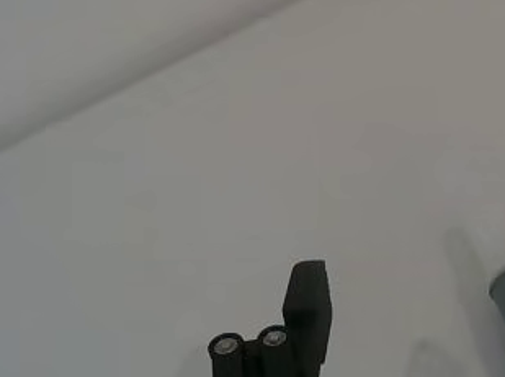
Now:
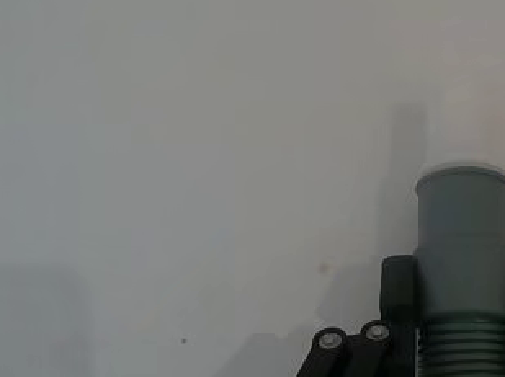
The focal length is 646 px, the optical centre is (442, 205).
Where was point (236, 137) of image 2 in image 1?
[349, 265]
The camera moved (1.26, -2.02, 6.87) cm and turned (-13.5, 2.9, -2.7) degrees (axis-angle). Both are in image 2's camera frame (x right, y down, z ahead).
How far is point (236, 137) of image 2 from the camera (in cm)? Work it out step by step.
Same point in image 1: (349, 265)
Lens distortion: small
With the camera's turn undone = (349, 265) rotated by (13.5, -2.9, 2.7) degrees = (315, 107)
Disparity in x = 315 - 236 = 79 px
Pixels from centre = 315 - 442 = -127 px
Depth = (focal length * move right - pixels from centre * move ahead) / disparity = (646 * 1.26 - (-127) * 6.87) / 79 = (813.96 - (-872.49)) / 79 = 1686.45 / 79 = 21.3 cm
